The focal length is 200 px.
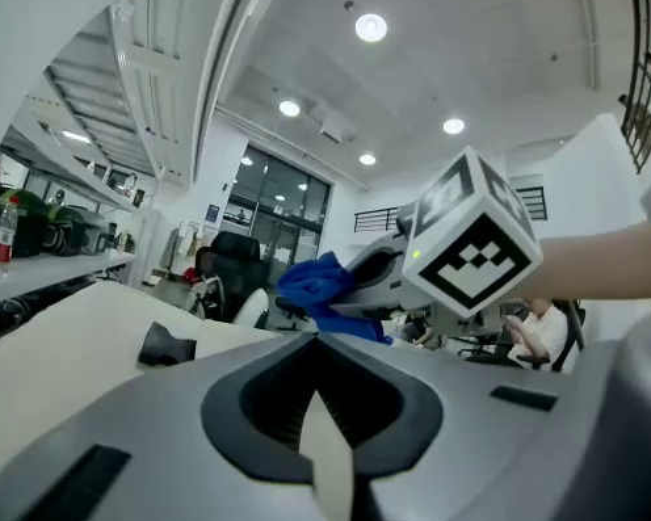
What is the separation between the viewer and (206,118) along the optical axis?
1.965 meters

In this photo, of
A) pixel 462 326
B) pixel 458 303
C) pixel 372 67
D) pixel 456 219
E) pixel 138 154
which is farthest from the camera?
pixel 372 67

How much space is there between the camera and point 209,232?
4546mm

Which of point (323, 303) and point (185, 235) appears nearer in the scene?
point (323, 303)

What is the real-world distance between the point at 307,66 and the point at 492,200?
5872mm

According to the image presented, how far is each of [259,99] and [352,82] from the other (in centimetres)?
283.2

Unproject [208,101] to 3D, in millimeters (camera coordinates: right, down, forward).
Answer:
(-1391, -1866, 1659)

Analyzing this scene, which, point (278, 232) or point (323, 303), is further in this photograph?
point (278, 232)

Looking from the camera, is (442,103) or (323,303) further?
(442,103)

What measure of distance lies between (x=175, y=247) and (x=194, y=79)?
13.762 feet

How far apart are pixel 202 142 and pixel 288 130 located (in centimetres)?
366.5

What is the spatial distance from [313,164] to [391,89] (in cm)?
339.6

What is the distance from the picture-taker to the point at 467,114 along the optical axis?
3.736m

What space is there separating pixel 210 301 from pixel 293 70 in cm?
570.2

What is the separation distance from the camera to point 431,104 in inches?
152.20

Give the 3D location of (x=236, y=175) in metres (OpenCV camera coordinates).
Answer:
(-2.616, -2.494, 5.134)

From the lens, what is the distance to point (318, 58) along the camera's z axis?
3262 millimetres

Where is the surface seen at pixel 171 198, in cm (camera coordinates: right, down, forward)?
(-391.8, -148.8, 401.3)

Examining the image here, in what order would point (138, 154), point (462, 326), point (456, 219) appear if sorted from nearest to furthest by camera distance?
1. point (456, 219)
2. point (462, 326)
3. point (138, 154)

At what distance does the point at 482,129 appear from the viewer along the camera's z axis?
3959mm

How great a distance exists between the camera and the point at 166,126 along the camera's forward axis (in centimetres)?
205.0

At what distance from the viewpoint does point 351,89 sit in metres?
4.053

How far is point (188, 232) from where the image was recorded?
4.207m
